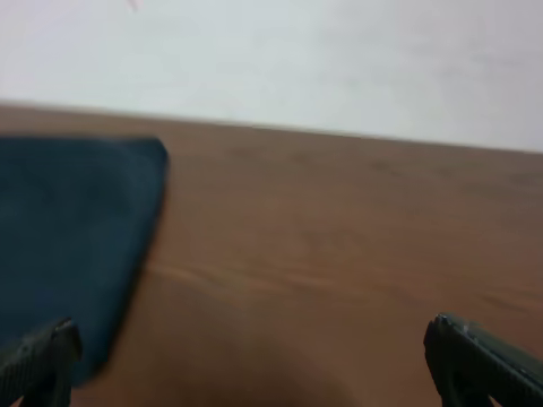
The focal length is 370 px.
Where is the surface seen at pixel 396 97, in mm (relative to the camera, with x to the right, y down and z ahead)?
(194, -165, 580)

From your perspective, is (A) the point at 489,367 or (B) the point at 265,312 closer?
(A) the point at 489,367

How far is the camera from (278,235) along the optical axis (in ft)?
1.210

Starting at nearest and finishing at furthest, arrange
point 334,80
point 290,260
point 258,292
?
point 258,292, point 290,260, point 334,80

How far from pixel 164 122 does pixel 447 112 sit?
446 mm

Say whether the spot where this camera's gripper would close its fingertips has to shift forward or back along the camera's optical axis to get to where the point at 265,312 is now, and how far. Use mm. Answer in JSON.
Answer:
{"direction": "forward", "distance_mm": 195}

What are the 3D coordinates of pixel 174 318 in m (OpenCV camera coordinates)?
(-0.074, 0.087, 0.275)

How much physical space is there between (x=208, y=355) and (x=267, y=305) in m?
0.063

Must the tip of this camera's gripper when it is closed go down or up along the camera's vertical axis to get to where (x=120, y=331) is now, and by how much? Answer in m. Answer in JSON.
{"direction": "down", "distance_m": 0.059}

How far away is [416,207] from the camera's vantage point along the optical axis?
0.440 metres

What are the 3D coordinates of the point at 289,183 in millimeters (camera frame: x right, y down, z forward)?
(21, -24, 451)

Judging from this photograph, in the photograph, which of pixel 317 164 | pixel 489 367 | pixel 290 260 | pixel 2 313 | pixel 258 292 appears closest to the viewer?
pixel 489 367

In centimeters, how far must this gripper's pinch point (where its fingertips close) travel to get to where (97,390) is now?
18.5

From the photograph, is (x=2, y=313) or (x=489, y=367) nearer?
(x=489, y=367)

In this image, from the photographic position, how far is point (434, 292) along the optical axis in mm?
330

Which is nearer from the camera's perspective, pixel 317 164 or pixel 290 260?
pixel 290 260

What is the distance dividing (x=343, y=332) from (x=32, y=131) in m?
0.477

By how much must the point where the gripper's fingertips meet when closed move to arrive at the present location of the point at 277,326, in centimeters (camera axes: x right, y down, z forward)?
(1.0, 6.0, 18.6)

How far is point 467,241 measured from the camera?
397 mm

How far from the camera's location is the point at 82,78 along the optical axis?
55.4cm

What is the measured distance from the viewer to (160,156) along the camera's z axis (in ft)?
1.354

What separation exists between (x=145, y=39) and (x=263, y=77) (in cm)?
18.0

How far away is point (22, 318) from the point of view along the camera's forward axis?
23.3 cm

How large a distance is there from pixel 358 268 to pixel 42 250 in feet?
0.882

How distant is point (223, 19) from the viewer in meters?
0.512

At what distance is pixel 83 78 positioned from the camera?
554 millimetres
